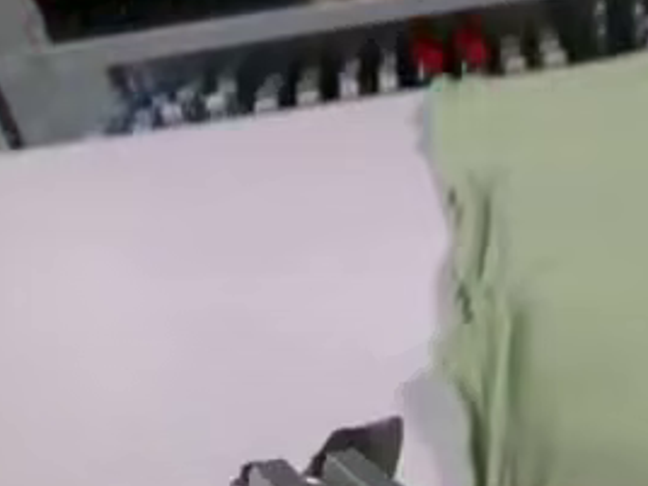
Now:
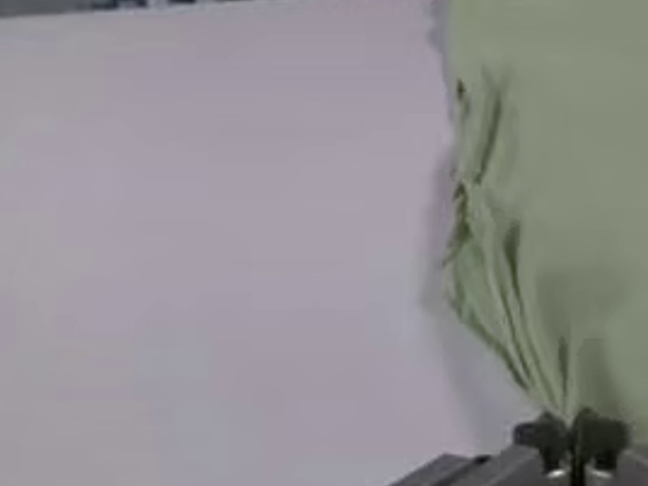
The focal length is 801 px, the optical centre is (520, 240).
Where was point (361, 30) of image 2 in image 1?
[359, 140]
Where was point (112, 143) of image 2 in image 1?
[137, 261]
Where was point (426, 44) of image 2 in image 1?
[416, 153]
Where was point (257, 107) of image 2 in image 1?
[263, 220]
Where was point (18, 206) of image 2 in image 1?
[58, 324]
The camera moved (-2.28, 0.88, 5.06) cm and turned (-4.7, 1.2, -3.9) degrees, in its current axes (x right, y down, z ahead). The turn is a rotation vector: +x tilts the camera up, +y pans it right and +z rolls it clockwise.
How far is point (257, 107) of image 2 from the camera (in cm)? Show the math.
In image 1: (263, 220)
Lens distortion: small
Without the rotation = (263, 220) rotated by (4.7, -1.2, 3.9) degrees = (247, 135)
Disparity in y = 135 − 107 = 28 px
Pixels from centre = 135 − 240 = -105 px
Depth = (focal length × move down − pixels from centre × move ahead) ÷ disparity = (801 × 0.88 − (-105) × 5.06) ÷ 28 = (704.88 − (-531.3)) ÷ 28 = 1236.18 ÷ 28 = 44.1 cm
